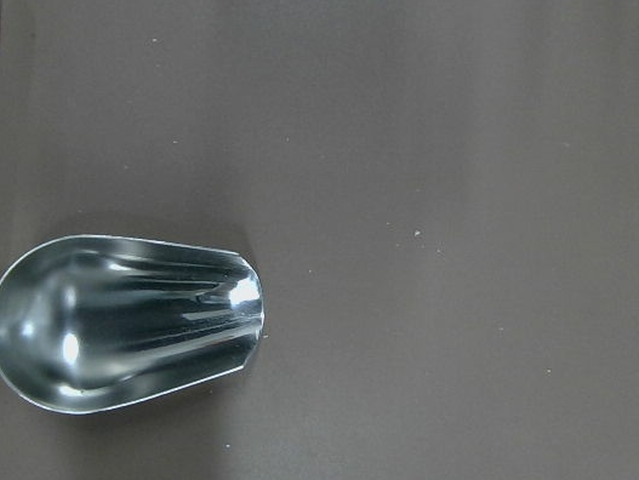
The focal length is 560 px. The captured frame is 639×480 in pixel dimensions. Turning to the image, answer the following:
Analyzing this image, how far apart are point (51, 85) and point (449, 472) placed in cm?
34.5

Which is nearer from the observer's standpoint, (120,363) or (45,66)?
(120,363)

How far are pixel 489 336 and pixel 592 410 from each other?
8.1 cm

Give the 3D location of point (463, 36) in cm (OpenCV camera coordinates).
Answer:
(9.0, -12.7, 35.5)

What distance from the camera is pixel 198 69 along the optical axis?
13.68 inches

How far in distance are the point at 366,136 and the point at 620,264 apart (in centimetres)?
18.0

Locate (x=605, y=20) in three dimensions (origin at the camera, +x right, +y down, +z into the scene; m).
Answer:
(0.181, -0.139, 0.359)

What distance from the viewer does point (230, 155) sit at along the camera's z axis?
0.348 m

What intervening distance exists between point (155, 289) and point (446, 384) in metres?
0.188

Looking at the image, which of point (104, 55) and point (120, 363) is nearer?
point (120, 363)

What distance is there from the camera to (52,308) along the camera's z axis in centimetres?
31.7

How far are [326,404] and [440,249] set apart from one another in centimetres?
12.0

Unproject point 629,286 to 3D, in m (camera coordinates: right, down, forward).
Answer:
(0.197, 0.030, 0.358)

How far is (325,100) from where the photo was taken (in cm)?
35.1

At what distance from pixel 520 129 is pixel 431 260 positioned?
0.100 metres

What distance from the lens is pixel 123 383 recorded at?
1.043 ft

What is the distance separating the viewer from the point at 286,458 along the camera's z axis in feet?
1.137

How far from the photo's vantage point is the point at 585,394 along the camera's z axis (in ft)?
1.166

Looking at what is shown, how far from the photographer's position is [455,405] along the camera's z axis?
1.154 ft

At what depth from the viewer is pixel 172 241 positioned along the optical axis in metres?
0.346
